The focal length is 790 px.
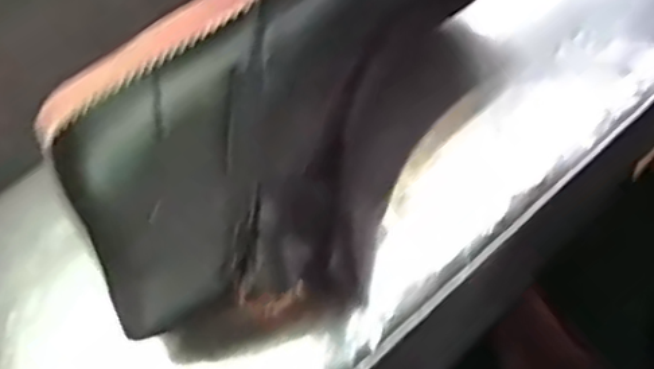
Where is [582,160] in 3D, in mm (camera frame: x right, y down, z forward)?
(138, -12, 413)

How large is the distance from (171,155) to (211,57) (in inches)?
2.01

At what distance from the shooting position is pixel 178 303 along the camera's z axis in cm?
39.5

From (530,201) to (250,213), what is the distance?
0.15 meters

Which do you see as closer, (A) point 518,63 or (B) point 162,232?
(B) point 162,232

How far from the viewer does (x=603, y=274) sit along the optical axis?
101.7 cm

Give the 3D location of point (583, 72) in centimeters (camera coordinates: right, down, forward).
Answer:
(14.7, -6.4, 43.2)

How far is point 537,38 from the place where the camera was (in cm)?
45.5

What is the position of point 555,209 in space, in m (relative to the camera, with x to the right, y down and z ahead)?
(0.306, 0.034, 1.031)

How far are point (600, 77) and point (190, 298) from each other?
0.25 metres

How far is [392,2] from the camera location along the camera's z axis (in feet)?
1.33

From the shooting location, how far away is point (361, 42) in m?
0.40

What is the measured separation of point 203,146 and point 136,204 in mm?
44

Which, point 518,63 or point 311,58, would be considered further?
point 518,63

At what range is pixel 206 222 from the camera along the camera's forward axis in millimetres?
389

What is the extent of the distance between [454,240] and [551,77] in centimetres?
11.0

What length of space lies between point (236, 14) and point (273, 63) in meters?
0.04

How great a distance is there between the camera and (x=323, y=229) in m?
0.40

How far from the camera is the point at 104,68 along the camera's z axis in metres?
0.40

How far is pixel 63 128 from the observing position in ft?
1.34

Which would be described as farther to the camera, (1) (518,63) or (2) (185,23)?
(1) (518,63)
